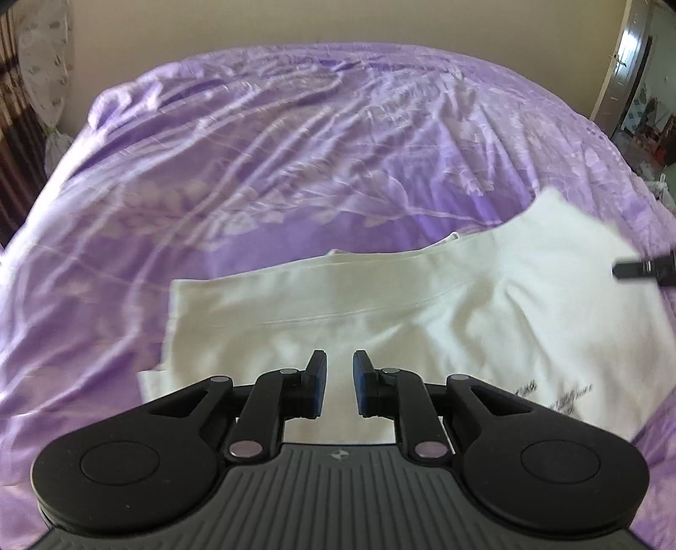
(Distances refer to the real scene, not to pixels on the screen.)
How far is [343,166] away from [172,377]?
1.102 ft

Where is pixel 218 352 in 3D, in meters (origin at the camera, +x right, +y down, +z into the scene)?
(-0.106, 0.061, 0.256)

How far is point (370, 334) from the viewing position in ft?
0.940

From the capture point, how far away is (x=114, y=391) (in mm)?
217

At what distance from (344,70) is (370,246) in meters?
0.622

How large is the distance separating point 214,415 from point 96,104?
2.658ft

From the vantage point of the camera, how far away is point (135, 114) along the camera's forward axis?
457 millimetres

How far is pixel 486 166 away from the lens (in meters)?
0.452

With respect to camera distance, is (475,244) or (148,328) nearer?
(148,328)

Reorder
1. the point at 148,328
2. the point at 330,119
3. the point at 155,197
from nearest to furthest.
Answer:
the point at 148,328 < the point at 155,197 < the point at 330,119

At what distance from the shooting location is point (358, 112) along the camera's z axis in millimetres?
518

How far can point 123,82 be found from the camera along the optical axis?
1.112m

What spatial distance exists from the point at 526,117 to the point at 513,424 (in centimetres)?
79.2

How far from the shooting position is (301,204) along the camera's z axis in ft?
1.186

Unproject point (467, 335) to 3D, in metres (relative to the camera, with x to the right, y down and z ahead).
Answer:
(0.127, 0.052, 0.290)

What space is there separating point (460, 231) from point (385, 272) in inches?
4.95

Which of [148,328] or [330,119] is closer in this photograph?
[148,328]

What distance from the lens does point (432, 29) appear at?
1.330 m

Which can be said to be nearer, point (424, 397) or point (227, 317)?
point (424, 397)

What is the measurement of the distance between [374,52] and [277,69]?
1.166 ft

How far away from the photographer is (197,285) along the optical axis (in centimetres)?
29.3

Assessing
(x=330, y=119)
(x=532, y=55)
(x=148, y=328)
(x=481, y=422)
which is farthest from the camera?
(x=532, y=55)

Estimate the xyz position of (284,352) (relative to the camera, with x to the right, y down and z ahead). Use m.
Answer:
(-0.047, 0.061, 0.266)
